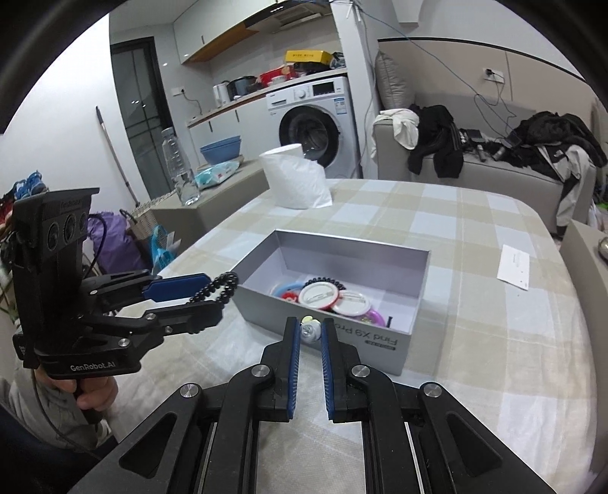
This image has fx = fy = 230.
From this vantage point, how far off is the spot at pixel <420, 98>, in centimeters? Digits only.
117.9
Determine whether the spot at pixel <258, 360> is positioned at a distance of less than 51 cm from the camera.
Yep
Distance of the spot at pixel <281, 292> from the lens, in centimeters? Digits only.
26.5
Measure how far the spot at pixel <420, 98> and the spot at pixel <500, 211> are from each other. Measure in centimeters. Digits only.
138.9
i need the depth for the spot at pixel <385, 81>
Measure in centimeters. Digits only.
102.3
